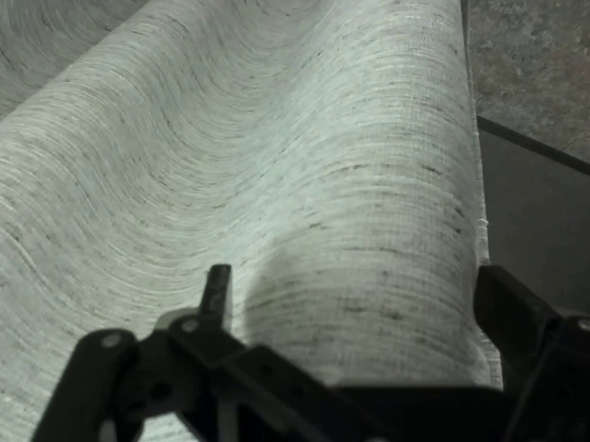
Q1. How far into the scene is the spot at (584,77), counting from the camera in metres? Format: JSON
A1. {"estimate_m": 1.31}

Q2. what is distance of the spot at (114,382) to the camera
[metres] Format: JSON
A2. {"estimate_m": 0.09}

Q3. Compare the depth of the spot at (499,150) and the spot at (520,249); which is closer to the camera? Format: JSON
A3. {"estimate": "spot at (499,150)"}

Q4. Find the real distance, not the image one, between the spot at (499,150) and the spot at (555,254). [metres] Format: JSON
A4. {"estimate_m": 0.55}

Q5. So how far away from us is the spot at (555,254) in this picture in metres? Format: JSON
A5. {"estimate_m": 1.79}

